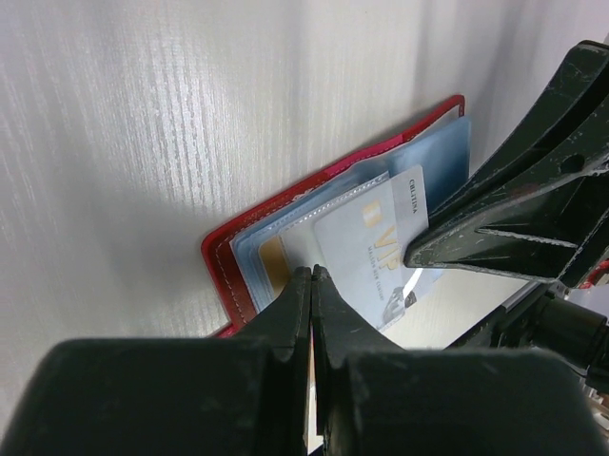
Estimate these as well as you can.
### how far between the tan card at pixel (273, 261) and the VIP credit card at pixel (376, 249)
Tell me briefly.
About 5.3 cm, straight-line.

### Looking at this photo, what's the depth of the VIP credit card at pixel (376, 249)? Answer in a sentence.
I'd say 16.9 cm.

### Say the depth of the tan card at pixel (273, 261). Tell me briefly.
Looks like 14.0 cm.

### Is the spot at pixel (428, 182) farther from the camera than the spot at pixel (346, 235)? Write 1 for yes and 0 for no.
1

### Who's closer to the camera, the spot at pixel (427, 241) or the spot at pixel (213, 129)? Answer in a sentence.
I'd say the spot at pixel (213, 129).

### How far does the spot at pixel (413, 239) lie from the point of view of this shot? Tell me briefly.
18.1 cm or so.

### From the camera's viewpoint, is the spot at pixel (86, 86) closer in than the spot at pixel (388, 76)? Write 1 for yes and 0 for no.
1

